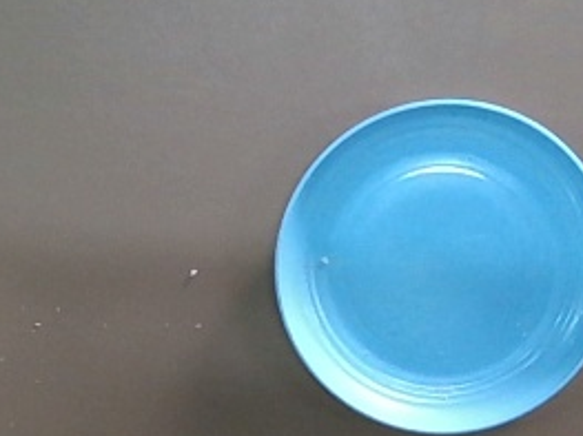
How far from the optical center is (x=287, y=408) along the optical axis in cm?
53.4

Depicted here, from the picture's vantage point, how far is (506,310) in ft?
1.676

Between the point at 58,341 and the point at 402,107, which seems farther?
the point at 58,341

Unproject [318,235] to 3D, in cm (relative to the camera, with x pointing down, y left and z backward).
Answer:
(1.1, -1.6, -50.9)

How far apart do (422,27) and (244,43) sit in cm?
10.4

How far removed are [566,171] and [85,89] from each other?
285 millimetres

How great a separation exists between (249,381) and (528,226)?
0.195 meters

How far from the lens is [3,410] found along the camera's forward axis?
543 mm

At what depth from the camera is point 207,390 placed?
21.09 inches

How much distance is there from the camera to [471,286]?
0.512 m

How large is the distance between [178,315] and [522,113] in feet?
0.789

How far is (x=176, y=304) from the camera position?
0.530 m

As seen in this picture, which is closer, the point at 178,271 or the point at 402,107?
the point at 402,107

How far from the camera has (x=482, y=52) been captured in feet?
1.654

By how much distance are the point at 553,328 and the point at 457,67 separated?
0.165m

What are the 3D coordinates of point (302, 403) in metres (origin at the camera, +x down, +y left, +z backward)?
(0.117, -0.007, -0.534)

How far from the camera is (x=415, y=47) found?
50.6 centimetres

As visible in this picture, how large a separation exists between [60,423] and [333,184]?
23.0 cm

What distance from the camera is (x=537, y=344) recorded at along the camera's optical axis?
1.665ft

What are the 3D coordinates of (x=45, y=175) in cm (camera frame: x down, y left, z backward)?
(-2.5, 14.7, -52.5)
